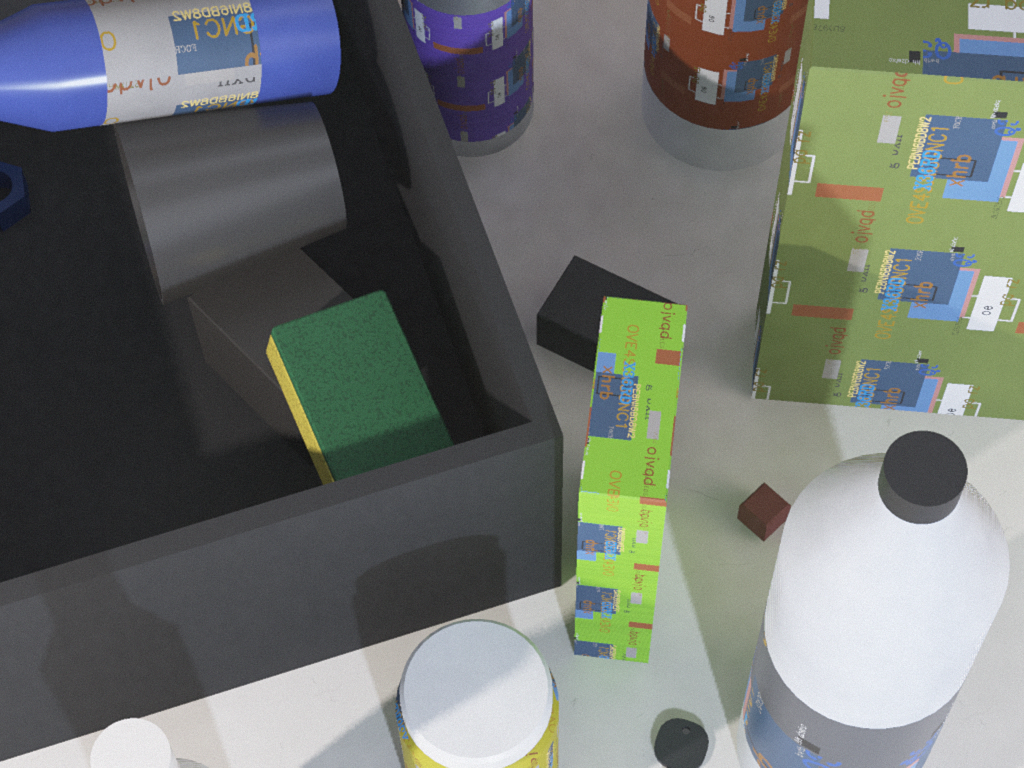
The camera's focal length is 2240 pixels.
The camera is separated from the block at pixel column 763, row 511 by 43.7 inches.
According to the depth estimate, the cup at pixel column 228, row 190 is 41.6 inches from the camera.
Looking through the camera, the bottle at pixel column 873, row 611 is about 32.9 inches away.
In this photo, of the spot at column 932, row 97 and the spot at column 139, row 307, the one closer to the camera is the spot at column 932, row 97.
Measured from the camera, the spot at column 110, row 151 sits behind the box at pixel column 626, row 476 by 11.9 inches.
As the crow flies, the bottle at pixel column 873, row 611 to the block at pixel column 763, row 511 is 10.9 inches.
